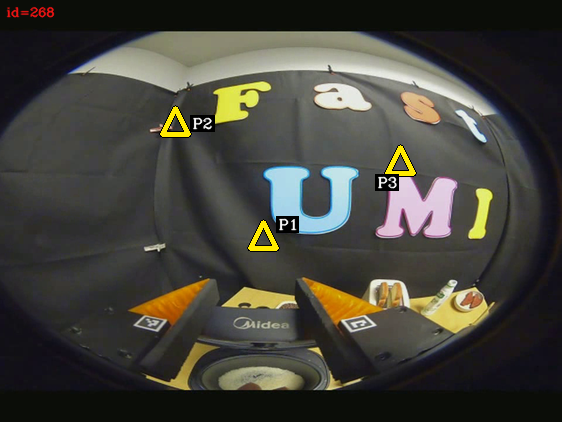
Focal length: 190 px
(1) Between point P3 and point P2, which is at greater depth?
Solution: Point P2
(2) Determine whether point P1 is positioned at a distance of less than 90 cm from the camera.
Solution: Yes
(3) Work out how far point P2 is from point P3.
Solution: 97.8 cm
